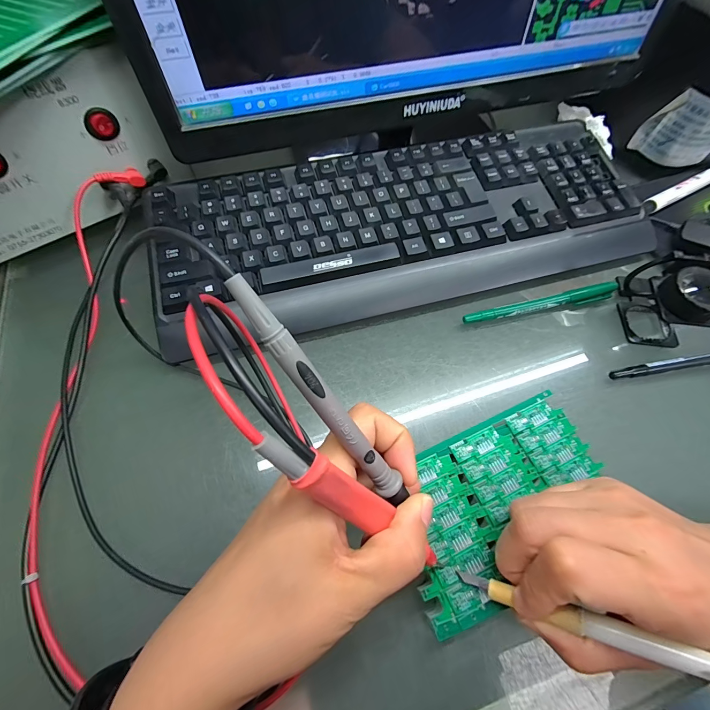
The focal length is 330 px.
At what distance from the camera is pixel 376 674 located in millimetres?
179

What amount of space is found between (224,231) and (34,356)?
18.5 cm

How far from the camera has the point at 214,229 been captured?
27.0 cm

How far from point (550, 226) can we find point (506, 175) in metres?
0.064

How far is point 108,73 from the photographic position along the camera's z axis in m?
0.241

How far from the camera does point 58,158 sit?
0.841ft

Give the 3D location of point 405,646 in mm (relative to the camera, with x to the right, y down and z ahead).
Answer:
(28, 163, 186)

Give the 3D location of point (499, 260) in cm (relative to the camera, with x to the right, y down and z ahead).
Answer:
(12.6, -8.2, 29.0)

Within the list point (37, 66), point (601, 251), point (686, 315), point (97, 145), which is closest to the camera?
point (37, 66)

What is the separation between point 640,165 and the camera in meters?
0.371

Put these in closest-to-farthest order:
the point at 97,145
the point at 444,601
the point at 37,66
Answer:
the point at 444,601 → the point at 37,66 → the point at 97,145

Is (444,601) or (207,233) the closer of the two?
(444,601)

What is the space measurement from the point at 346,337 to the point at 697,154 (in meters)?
0.421

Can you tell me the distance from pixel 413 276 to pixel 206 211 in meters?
0.180

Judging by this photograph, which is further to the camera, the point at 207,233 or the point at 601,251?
the point at 601,251

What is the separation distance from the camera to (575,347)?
10.75 inches

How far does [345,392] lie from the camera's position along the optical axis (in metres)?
0.249

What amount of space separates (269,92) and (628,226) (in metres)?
0.334

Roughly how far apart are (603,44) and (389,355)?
34.3cm

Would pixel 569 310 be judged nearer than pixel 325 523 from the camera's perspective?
No

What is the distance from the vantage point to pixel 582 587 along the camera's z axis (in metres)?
0.127

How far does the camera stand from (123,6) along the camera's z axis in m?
0.195

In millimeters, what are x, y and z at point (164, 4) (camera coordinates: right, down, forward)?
(-116, -213, 203)
